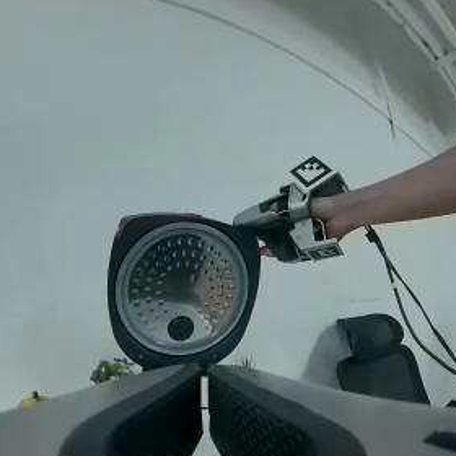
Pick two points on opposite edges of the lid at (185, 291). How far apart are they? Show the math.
Real span ≈ 26.5 cm
Edges: (108, 291), (256, 291)
Span in the image = 256 - 108 = 148 px
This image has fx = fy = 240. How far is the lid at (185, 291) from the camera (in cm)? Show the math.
Distance = focal length * real span / span in the image = 240 * 26.5 / 148 = 43.0 cm
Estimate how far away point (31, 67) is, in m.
0.549
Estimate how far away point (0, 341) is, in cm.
47.0
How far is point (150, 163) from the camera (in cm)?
66.5
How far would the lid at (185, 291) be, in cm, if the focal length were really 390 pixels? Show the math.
Distance = focal length * real span / span in the image = 390 * 26.5 / 148 = 69.8 cm
